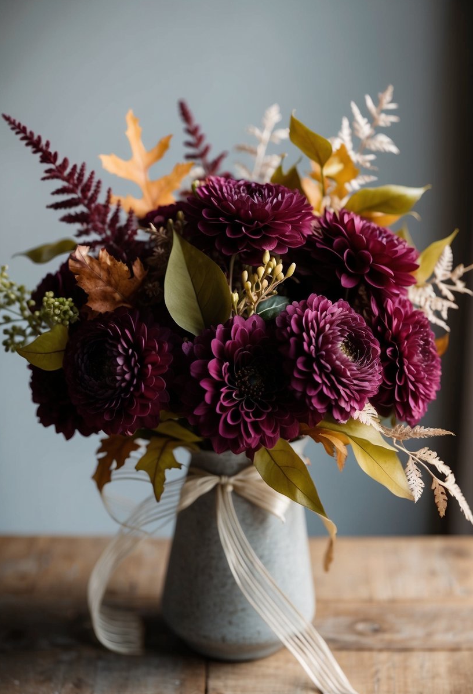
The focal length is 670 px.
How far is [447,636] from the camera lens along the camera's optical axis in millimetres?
734

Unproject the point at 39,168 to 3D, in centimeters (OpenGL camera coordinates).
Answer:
(-34, 31, -115)

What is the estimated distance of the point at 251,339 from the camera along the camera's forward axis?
0.50 metres

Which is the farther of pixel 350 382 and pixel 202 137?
pixel 202 137

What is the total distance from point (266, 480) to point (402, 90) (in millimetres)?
840

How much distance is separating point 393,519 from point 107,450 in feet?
2.86

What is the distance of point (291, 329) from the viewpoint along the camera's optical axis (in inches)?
19.1

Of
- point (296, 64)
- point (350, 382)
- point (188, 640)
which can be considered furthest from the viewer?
point (296, 64)

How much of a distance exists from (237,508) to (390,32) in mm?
863

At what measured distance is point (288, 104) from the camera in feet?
3.74

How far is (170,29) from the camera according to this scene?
1.10 m

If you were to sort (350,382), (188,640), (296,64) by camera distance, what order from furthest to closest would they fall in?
(296,64) > (188,640) > (350,382)

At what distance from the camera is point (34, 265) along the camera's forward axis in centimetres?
119

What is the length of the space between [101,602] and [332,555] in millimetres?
294

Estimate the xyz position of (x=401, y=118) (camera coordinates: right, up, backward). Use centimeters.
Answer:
(28, 39, -115)

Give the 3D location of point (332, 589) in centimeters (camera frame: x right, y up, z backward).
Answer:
(12, -30, -83)

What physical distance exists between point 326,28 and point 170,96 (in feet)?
0.92

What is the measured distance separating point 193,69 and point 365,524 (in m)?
0.90

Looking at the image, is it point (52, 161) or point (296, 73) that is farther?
point (296, 73)

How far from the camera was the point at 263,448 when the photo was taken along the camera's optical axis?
21.4 inches

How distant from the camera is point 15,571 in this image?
858 mm

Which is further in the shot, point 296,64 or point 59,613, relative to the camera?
point 296,64

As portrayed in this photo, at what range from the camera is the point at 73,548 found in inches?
36.1
